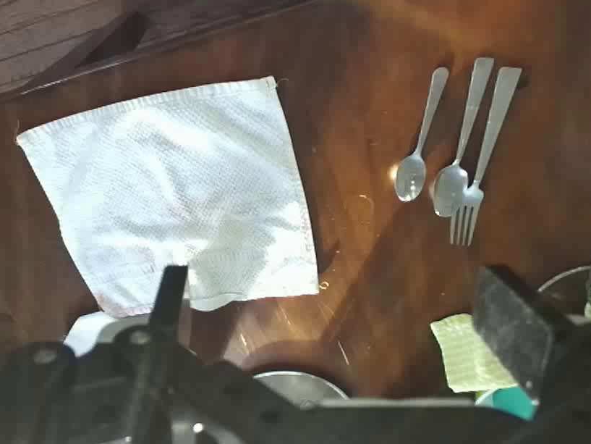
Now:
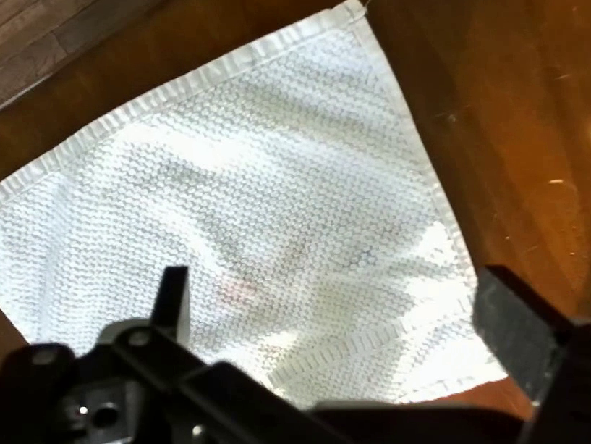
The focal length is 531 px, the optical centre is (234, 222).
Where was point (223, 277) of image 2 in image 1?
[173, 202]
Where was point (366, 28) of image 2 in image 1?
[275, 94]
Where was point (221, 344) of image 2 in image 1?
[165, 237]
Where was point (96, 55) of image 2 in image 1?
[129, 67]
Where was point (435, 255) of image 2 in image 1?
[292, 219]
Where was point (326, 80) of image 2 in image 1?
[250, 114]
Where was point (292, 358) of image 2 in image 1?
[203, 255]
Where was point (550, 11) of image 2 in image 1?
[372, 110]
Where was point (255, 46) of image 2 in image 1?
[215, 87]
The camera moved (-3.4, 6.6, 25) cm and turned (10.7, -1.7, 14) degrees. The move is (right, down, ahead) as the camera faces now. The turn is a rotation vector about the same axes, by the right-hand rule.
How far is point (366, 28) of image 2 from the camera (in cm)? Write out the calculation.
Same point in image 1: (275, 94)
Lens distortion: small
Without the rotation = (275, 94) rotated by (-10.7, 1.7, -14) degrees = (270, 187)
Parallax in y = 187 − 28 = 159 px
Pixels from centre = 187 − 222 = -35 px
Depth = (focal length × move down − pixels from centre × move ahead) / parallax = (531 × 6.6 − (-35) × 25) / 159 = (3504.6 − (-875)) / 159 = 4379.6 / 159 = 27.5 cm
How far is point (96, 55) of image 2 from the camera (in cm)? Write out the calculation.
Same point in image 1: (129, 67)
Lens distortion: small
Without the rotation = (129, 67) rotated by (-10.7, 1.7, -14) degrees = (127, 196)
Parallax in y = 196 − 55 = 141 px
Pixels from centre = 196 − 222 = -26 px
Depth = (focal length × move down − pixels from centre × move ahead) / parallax = (531 × 6.6 − (-26) × 25) / 141 = (3504.6 − (-650)) / 141 = 4154.6 / 141 = 29.5 cm
